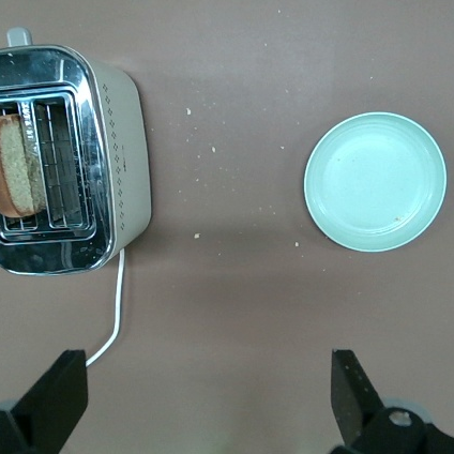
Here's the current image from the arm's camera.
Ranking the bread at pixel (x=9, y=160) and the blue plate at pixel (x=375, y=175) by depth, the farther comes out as the blue plate.
